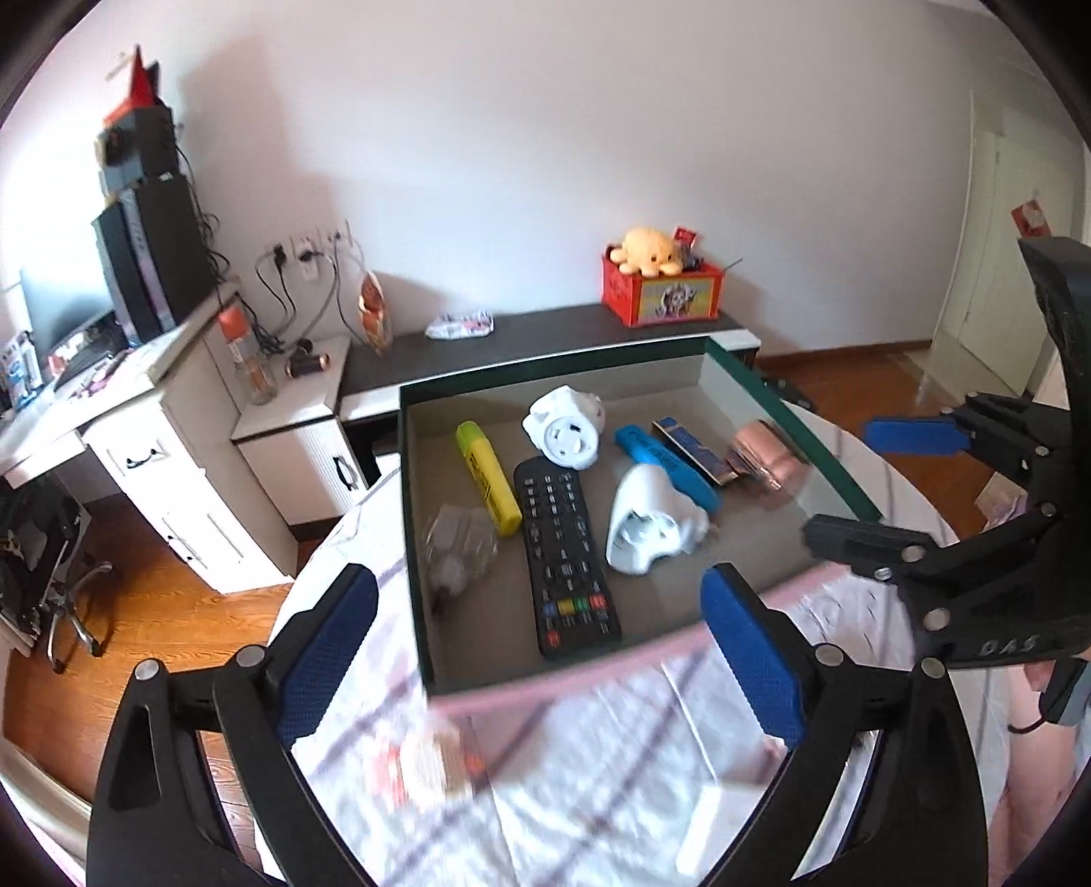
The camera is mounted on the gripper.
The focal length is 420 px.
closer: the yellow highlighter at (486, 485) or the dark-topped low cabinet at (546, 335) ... the yellow highlighter
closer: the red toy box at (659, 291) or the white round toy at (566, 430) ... the white round toy
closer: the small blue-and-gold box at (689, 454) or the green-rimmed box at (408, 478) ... the green-rimmed box
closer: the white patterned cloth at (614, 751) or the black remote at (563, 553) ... the white patterned cloth
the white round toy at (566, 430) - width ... 5.1 centimetres
